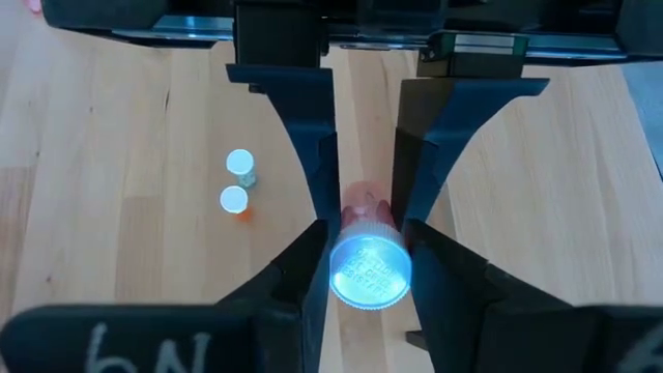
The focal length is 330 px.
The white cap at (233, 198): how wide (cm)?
2.7 centimetres

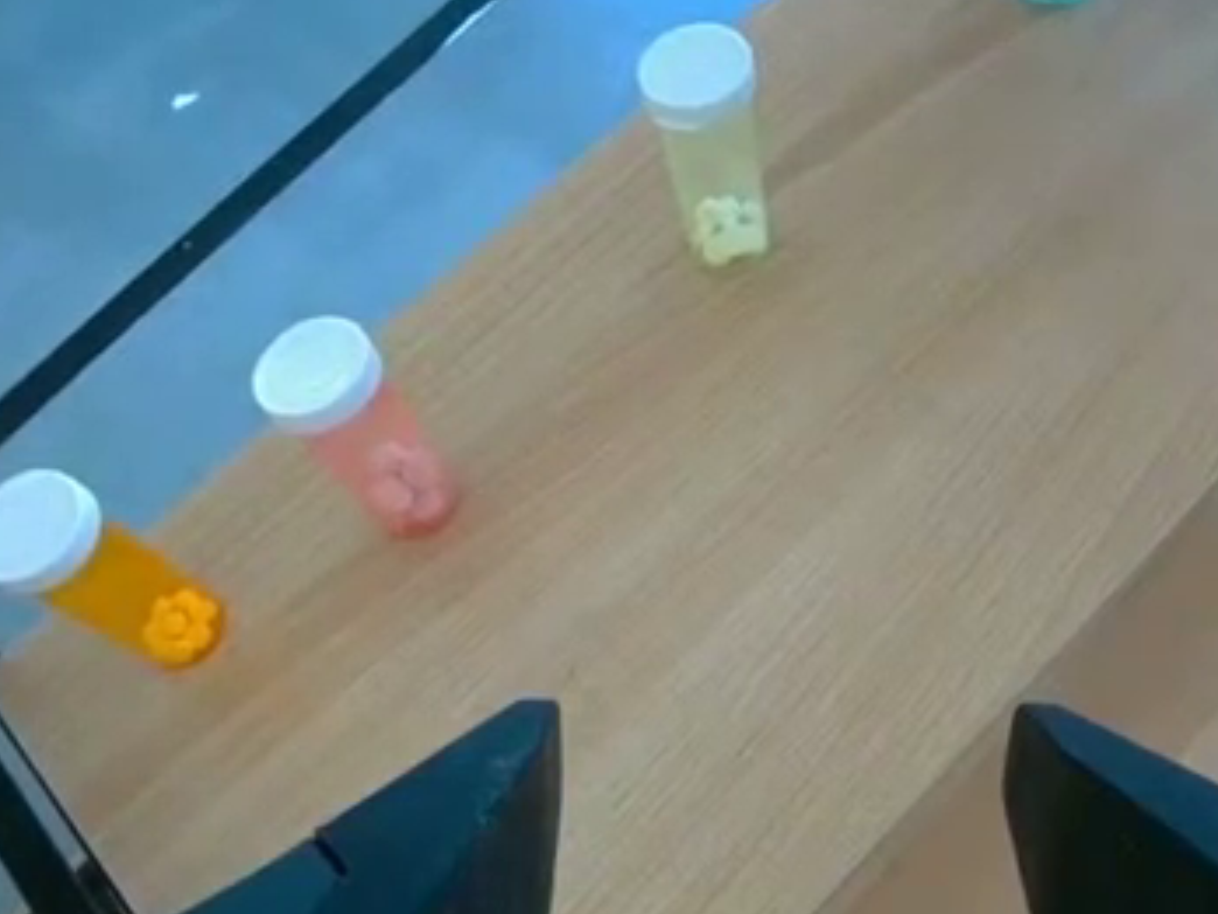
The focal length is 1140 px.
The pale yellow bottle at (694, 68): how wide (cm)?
2.3 centimetres

